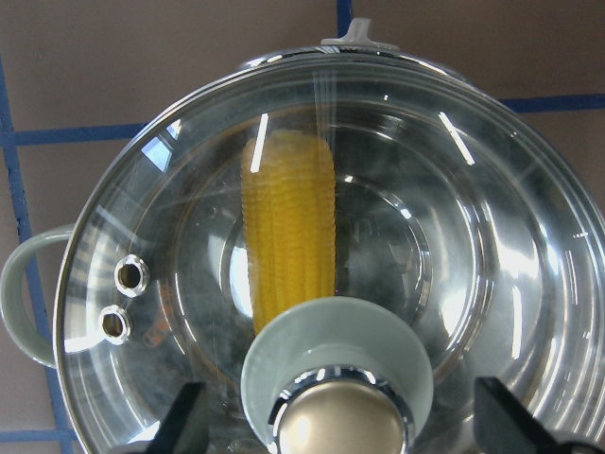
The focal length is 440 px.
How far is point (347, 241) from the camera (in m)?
0.28
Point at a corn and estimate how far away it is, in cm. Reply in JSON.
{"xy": [288, 184], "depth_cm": 21.5}
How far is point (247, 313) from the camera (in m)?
0.26
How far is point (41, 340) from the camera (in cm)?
21.5
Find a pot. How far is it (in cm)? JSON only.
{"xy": [469, 232], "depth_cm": 24.8}
